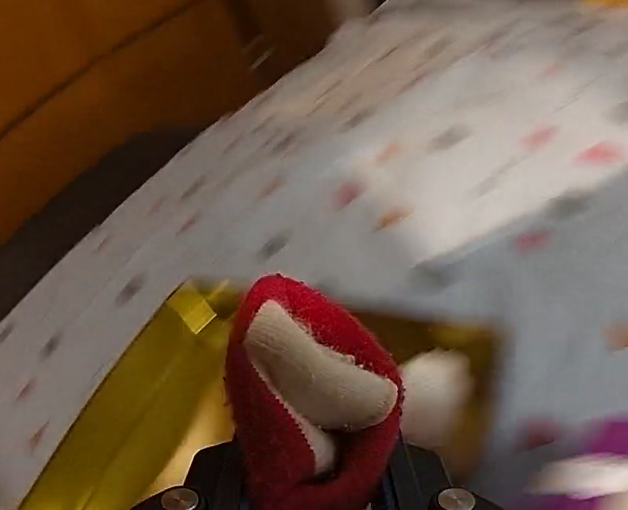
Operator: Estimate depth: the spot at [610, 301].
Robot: 30.3cm
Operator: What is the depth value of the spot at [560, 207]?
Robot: 38.2cm
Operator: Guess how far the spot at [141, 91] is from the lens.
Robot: 106.8cm
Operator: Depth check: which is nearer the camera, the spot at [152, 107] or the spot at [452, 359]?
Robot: The spot at [452, 359]
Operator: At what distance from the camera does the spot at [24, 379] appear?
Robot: 48.0cm
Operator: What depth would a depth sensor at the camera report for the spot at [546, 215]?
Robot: 38.2cm
